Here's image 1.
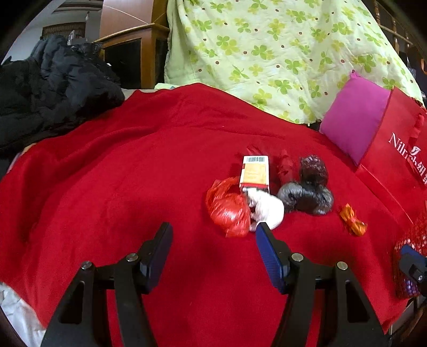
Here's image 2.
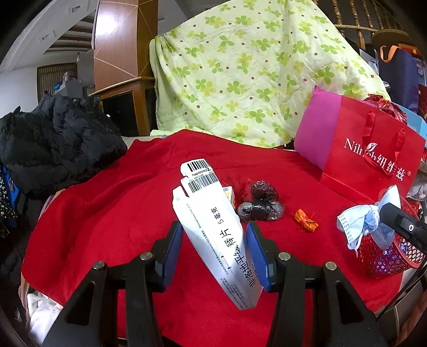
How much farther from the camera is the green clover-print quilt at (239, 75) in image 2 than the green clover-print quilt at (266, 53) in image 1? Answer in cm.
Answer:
22.1cm
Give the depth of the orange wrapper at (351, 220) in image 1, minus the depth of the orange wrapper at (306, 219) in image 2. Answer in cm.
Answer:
-13.2cm
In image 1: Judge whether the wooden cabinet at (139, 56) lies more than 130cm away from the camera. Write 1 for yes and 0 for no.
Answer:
0
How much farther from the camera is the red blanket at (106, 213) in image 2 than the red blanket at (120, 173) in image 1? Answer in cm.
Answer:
13.4cm
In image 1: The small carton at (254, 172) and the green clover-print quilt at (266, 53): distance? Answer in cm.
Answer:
About 83.8cm
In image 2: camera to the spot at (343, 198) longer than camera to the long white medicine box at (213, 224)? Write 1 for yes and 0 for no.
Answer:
1
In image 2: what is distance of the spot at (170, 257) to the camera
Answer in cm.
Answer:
About 8.4cm
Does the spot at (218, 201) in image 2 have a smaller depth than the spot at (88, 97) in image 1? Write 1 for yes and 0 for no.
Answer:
1
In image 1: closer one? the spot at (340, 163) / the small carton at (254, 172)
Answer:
The small carton at (254, 172)
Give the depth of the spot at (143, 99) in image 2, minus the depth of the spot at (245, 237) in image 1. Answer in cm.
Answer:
64.9cm
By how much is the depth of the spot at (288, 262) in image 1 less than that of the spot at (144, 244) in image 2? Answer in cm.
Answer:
27.4cm
